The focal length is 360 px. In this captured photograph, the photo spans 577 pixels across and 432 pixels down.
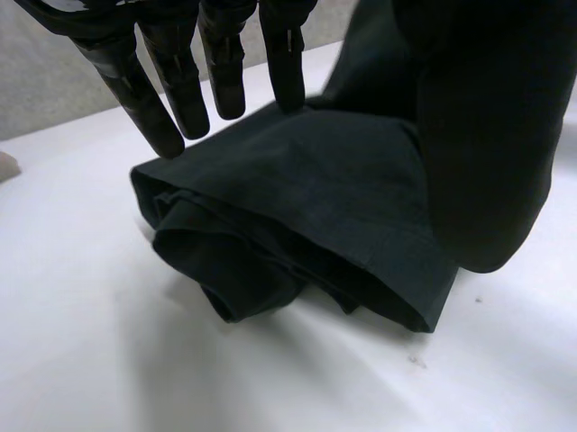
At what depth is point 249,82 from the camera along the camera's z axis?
66.9 cm

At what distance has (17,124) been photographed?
1.919 feet

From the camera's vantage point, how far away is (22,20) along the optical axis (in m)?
0.536

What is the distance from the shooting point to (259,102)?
0.554m

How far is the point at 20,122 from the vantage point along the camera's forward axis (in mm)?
586

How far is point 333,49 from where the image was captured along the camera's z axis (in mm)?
798

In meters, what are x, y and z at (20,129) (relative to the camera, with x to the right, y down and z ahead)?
(-0.451, -0.151, 0.588)

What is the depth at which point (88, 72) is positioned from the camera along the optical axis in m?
0.611

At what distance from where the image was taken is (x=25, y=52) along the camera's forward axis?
553 millimetres

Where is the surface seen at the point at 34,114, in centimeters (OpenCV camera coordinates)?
(-43.1, -17.7, 59.3)

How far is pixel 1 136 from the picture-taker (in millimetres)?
576
